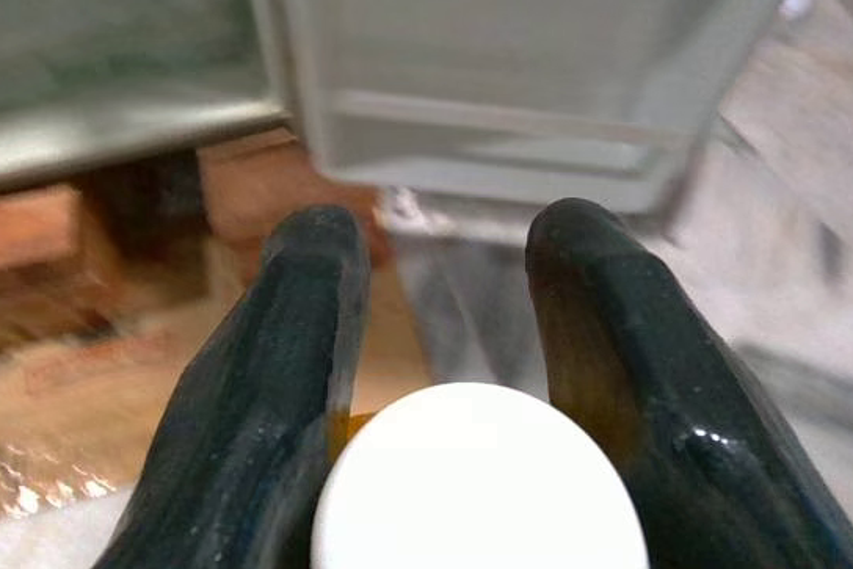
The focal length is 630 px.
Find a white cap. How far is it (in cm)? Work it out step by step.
Pixel: (479, 480)
Edge pixels: (331, 478), (618, 478)
Apparent size = 618 - 331 = 287 px
Actual size ≈ 2.7 cm
Depth = focal length * actual size / apparent size = 630 * 2.7 / 287 = 5.9 cm
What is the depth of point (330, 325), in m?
0.07
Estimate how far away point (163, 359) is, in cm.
83.3
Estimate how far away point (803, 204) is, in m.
1.01
